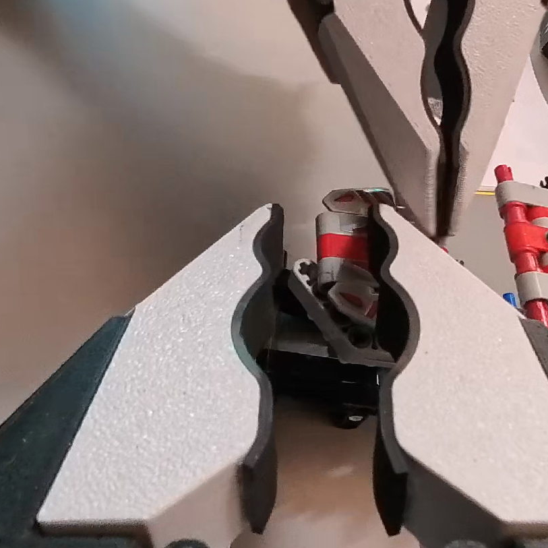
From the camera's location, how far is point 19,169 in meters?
0.211

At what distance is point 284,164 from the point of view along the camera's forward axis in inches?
9.91

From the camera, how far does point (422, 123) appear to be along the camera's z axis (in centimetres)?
13.6

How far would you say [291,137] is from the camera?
263mm

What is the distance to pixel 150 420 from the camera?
0.254ft

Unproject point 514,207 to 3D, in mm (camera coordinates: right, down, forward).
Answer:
(68, -19, 145)

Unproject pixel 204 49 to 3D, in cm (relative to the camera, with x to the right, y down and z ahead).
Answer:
(-3.3, -11.5, 27.7)

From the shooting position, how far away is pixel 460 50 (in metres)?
0.134

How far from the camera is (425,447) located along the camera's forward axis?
2.78 inches

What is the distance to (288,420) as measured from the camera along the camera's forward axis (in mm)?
189

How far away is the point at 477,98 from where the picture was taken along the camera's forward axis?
13.6 centimetres
